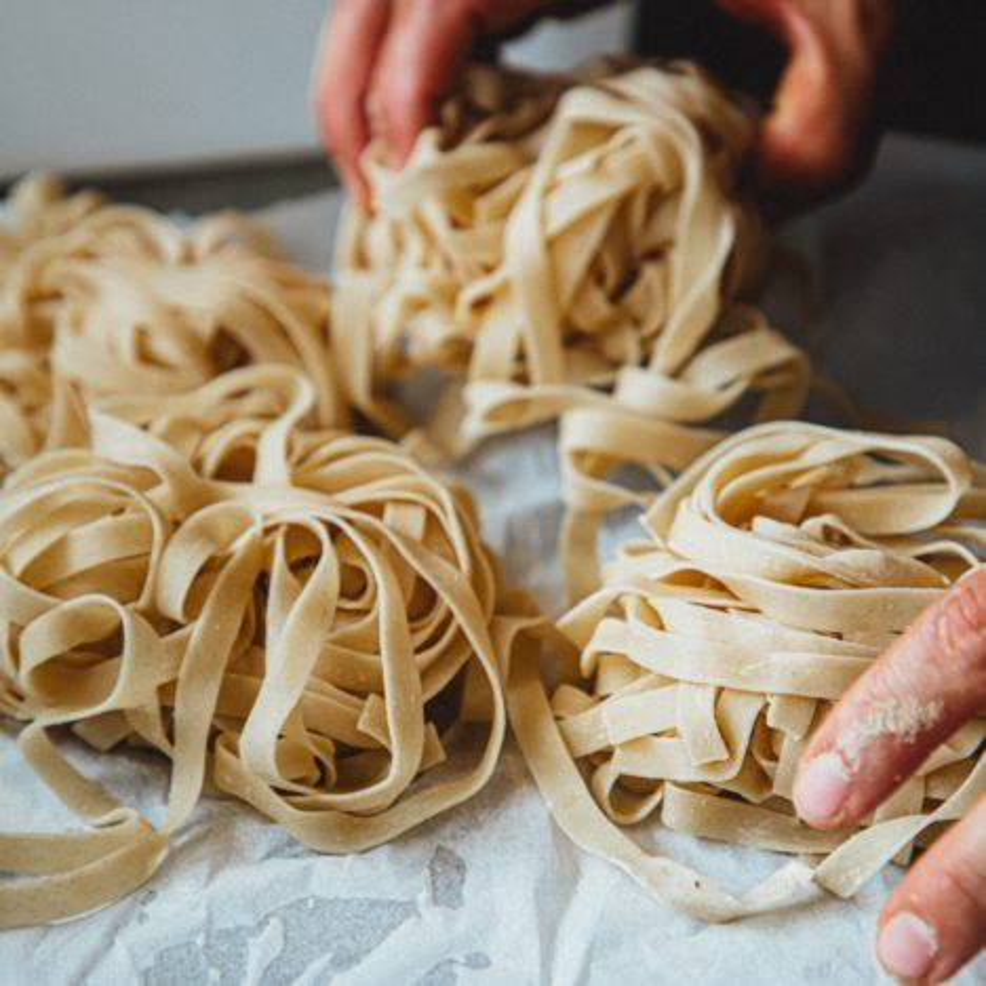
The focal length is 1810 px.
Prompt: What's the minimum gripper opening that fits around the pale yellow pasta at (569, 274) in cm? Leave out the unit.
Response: 9.5

